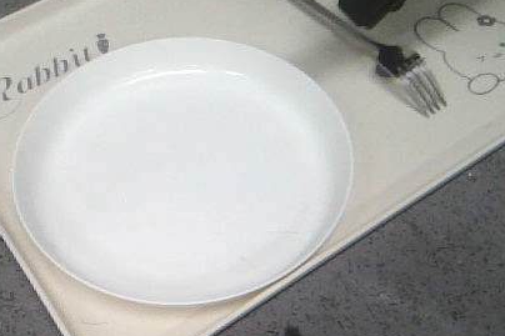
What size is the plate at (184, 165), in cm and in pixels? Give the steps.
Real span ≈ 18.3 cm
Edges: (14, 171), (351, 171)
Span in pixels = 351 - 14 = 337 px
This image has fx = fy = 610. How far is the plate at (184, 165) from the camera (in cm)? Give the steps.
Distance = focal length · real span / span in pixels = 610 · 18.3 / 337 = 33.1 cm
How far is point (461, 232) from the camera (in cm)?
32.3
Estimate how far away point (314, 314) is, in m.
0.303
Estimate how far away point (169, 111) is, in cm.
37.4
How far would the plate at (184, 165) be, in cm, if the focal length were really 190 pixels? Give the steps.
Distance = focal length · real span / span in pixels = 190 · 18.3 / 337 = 10.3 cm
